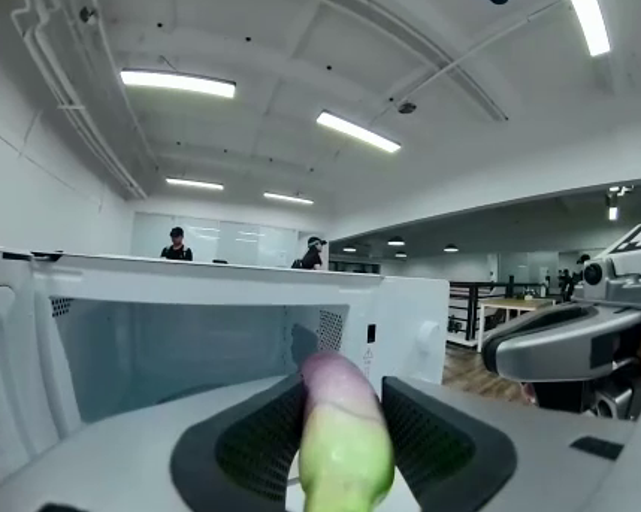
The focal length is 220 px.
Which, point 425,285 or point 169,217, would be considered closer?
point 425,285

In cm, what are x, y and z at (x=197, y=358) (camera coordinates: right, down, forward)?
(-23.9, 19.3, 38.6)

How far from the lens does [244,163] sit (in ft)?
17.535

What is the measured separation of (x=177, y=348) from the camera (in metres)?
0.370

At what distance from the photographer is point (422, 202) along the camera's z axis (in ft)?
13.030

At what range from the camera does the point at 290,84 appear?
2.896m

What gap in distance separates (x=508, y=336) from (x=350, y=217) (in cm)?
583.3

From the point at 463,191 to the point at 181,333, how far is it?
4026mm

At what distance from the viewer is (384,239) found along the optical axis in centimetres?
543.1

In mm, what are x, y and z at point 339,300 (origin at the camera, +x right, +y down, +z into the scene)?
(20, 48, 235)

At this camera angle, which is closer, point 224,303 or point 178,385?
point 224,303

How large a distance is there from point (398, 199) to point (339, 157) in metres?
1.644

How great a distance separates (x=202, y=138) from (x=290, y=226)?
300.5cm

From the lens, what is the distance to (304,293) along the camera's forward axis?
0.715 feet

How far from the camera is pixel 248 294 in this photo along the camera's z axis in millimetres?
195

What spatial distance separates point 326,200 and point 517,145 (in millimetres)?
4796

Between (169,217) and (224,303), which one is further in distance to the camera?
(169,217)

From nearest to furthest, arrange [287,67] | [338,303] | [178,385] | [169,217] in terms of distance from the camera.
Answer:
[338,303] < [178,385] < [287,67] < [169,217]

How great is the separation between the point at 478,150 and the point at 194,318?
415.8 centimetres

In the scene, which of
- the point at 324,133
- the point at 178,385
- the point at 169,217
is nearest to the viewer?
the point at 178,385

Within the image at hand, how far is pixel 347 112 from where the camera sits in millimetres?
3455

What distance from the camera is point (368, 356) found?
0.246 m

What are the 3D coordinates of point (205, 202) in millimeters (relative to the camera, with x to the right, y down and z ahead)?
(-3101, -1465, 5793)
